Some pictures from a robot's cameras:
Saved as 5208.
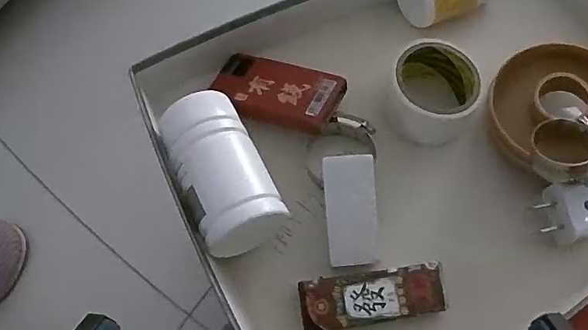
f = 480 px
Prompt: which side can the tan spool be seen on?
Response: Right

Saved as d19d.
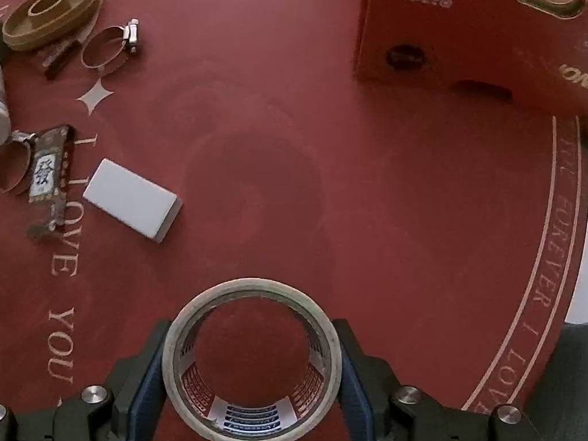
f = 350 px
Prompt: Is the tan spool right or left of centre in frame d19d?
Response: Left

